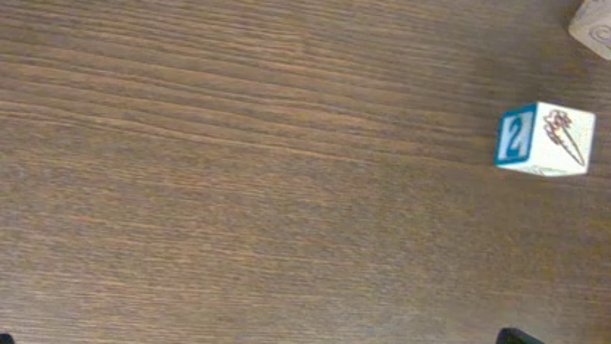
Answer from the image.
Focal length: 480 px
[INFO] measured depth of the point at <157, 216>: 23.1 cm.
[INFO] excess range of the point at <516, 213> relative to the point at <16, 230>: 5.1 cm.
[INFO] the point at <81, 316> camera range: 22.0 cm.
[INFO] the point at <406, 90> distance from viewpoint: 26.2 cm.
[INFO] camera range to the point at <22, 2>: 22.6 cm.
